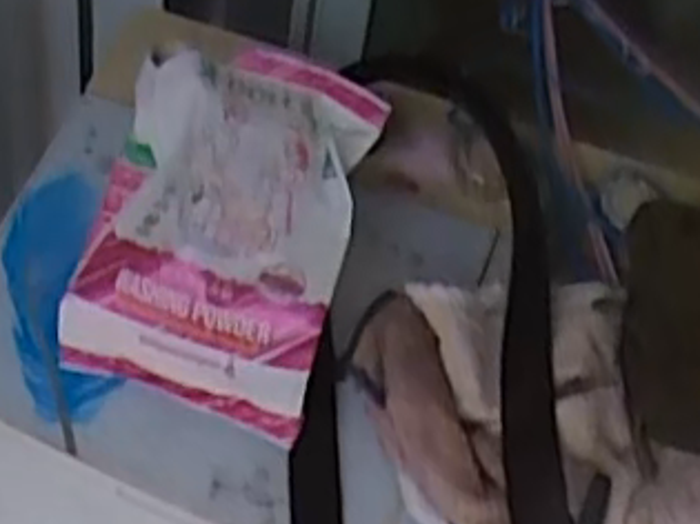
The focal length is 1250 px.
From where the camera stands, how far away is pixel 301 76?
801mm

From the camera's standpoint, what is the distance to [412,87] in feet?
3.05

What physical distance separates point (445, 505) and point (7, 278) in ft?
1.13

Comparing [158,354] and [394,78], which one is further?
[394,78]

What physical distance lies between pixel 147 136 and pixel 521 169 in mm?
265

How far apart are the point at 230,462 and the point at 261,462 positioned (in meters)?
0.02

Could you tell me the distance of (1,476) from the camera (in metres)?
0.85

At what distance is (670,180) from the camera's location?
0.91 metres

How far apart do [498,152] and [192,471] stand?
0.32 metres

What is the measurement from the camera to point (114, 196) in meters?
0.82

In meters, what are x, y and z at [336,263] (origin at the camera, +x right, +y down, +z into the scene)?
(-0.008, 0.001, 0.746)

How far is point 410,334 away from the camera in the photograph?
0.76 metres

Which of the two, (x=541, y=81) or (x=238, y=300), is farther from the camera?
(x=541, y=81)

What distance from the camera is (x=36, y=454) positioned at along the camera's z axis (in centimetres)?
79.7

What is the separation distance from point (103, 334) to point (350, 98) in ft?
0.71

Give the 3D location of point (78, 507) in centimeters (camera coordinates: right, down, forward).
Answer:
(-17.8, 16.2, 81.8)

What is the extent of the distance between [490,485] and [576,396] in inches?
2.88

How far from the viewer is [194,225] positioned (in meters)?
0.75

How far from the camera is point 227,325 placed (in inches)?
29.32

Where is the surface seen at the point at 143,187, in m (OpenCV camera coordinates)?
(-0.133, -0.048, 0.802)

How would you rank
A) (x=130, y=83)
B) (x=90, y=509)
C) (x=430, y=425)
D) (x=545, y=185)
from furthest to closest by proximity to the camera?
(x=130, y=83), (x=545, y=185), (x=90, y=509), (x=430, y=425)

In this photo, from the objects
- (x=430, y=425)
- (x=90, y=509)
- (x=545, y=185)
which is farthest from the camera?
(x=545, y=185)

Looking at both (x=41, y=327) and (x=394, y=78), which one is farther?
(x=394, y=78)
